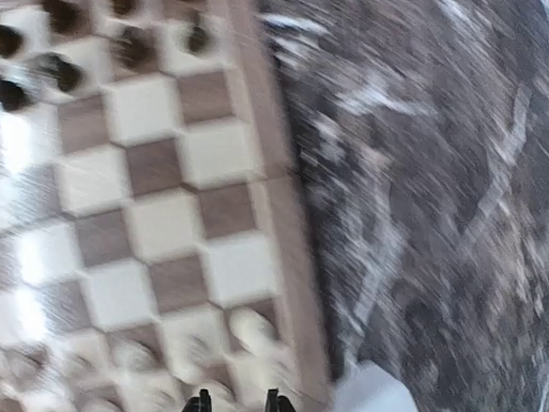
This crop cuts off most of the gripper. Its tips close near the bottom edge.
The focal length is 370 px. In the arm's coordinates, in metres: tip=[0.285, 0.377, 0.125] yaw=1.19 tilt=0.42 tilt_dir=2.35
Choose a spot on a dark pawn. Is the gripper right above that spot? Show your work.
Dark pawn: at (1, 90)
Spot straight below the gripper: (209, 320)
Gap right in the image ~ -0.107 m
Gap up in the image ~ 0.120 m
Image right, in the arm's axes = (cos(yaw), sin(yaw)) = (cos(1.19), sin(1.19)) = (0.372, 0.928)
Image up, in the arm's axes = (-sin(yaw), cos(yaw)) = (-0.928, 0.372)
Move = gap right * image right + gap up * image up = -0.107 * (0.372, 0.928) + 0.120 * (-0.928, 0.372) = (-0.151, -0.055) m
Target = tip + move = (0.285, 0.377) + (-0.151, -0.055) = (0.134, 0.322) m
Length of the move = sqrt((-0.151)**2 + (-0.055)**2) = 0.161 m
Lined up (within 0.02 m)? 0.161 >= 0.02, so no
